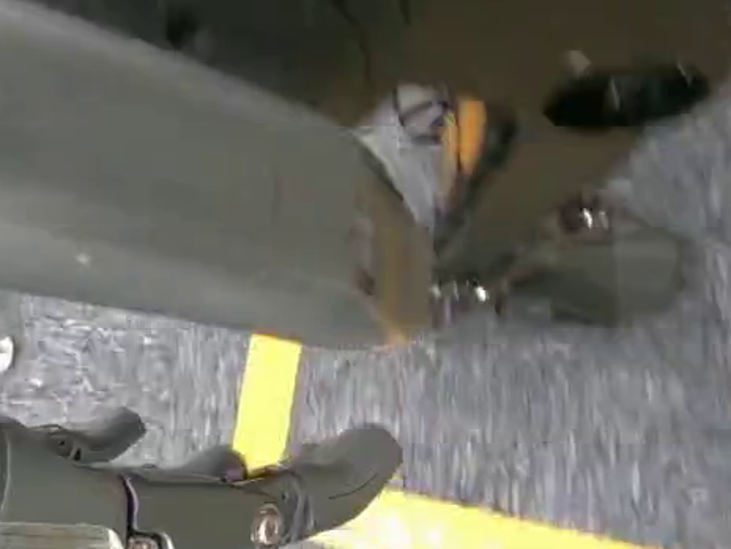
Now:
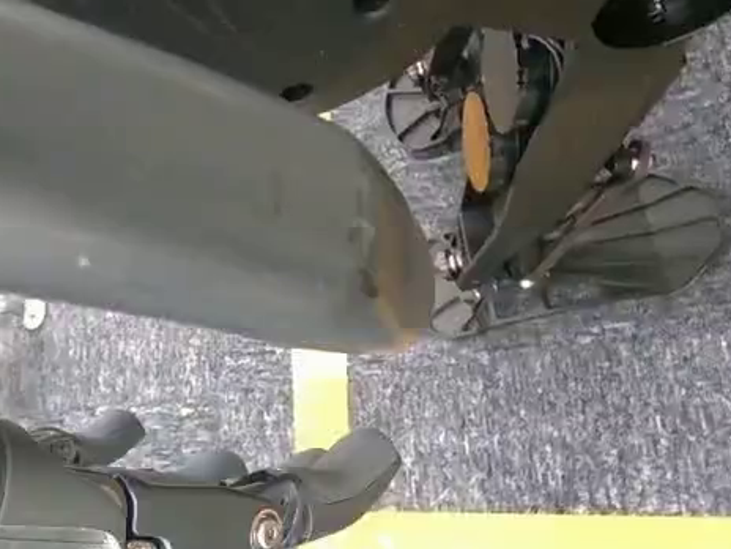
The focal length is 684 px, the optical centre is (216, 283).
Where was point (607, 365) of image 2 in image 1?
[539, 380]
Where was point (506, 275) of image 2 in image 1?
[468, 282]
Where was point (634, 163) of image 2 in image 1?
[588, 214]
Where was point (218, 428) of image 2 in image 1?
[174, 364]
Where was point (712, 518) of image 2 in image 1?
[597, 537]
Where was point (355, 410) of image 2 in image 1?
[302, 374]
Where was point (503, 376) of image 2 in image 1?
[444, 370]
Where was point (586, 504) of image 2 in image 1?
[490, 502]
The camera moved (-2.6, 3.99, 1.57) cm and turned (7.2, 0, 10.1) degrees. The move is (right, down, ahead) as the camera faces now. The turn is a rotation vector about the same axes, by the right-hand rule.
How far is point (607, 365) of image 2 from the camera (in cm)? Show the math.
Match in image 1: (539, 380)
Lens distortion: small
Corrected for the turn = (539, 380) rotated by (-7.2, 0, -10.1) degrees = (566, 409)
Parallax in y = 409 - 365 = 44 px
Pixels from centre = 409 - 283 = 126 px
Depth = (focal length * move down - pixels from centre * move ahead) / parallax = (684 * 3.99 - 126 * 1.57) / 44 = (2729.16 - 197.82) / 44 = 2531.34 / 44 = 57.5 cm
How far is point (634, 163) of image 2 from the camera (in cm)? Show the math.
Match in image 1: (588, 214)
Lens distortion: small
Corrected for the turn = (588, 214) rotated by (-7.2, 0, -10.1) degrees = (574, 236)
Parallax in y = 236 - 163 = 73 px
Pixels from centre = 236 - 283 = -47 px
Depth = (focal length * move down - pixels from centre * move ahead) / parallax = (684 * 3.99 - (-47) * 1.57) / 73 = (2729.16 - (-73.79)) / 73 = 2802.95 / 73 = 38.4 cm
